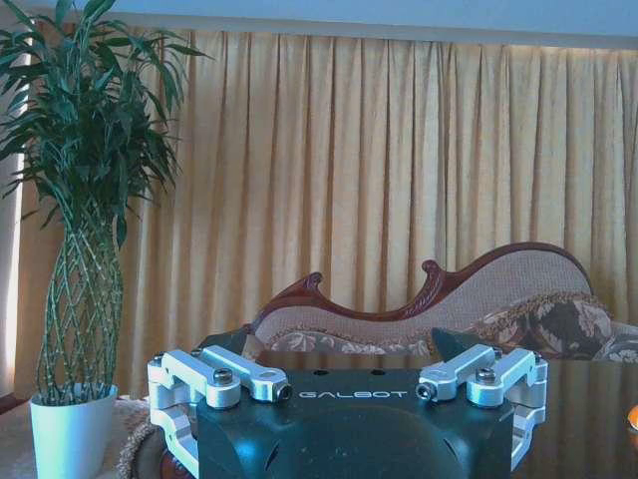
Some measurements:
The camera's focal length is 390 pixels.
Is it pixel (419, 113) or pixel (97, 424) that's farther from the camera?

pixel (419, 113)

Depth of pixel (352, 77) from the viewer (m)? Digits only.

2.43

closer to camera: pixel (423, 177) or pixel (118, 109)?

pixel (118, 109)

How far is pixel (115, 345) from where the picture was taken (m)? Digits only.

1.76

distance from camera to pixel (212, 106) (m)? Digits only.

2.39

Can you estimate how far pixel (212, 106) is from pixel (419, 113) (m)? Digits only.

1.27

